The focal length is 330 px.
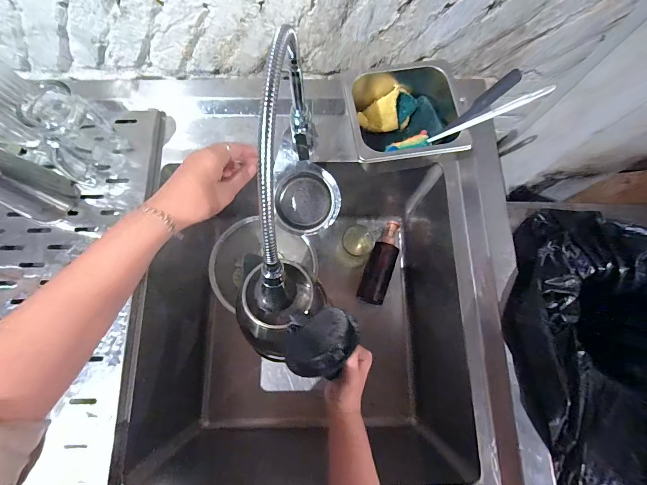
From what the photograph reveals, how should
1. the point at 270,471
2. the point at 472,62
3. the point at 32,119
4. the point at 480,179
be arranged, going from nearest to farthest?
the point at 32,119
the point at 480,179
the point at 472,62
the point at 270,471

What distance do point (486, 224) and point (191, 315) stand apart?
592 mm

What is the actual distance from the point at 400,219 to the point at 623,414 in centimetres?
52.0

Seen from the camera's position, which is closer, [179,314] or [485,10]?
[485,10]

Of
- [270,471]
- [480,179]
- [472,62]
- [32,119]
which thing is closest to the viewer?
[32,119]

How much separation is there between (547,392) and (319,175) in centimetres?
46.2

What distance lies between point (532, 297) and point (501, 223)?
122 mm

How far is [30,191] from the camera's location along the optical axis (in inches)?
17.83

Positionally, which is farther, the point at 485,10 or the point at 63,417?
the point at 485,10

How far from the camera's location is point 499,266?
50.5cm

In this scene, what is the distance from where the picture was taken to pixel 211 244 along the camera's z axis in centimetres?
76.4

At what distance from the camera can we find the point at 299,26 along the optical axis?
53.3cm

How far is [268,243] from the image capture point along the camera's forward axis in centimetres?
32.8

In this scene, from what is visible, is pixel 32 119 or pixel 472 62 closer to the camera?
pixel 32 119

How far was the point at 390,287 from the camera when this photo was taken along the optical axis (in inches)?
31.54

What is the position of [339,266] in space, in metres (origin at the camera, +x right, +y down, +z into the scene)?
(0.041, 0.060, 0.834)

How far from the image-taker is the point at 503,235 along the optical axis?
0.515m

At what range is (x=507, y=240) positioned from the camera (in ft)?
1.679

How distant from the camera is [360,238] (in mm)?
804

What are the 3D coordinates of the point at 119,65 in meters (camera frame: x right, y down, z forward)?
(-0.384, -0.333, 0.612)

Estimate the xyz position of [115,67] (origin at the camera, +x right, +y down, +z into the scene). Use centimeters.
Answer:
(-39.6, -33.3, 62.0)

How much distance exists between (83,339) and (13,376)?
0.048 m

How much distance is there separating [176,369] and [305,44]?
644 mm
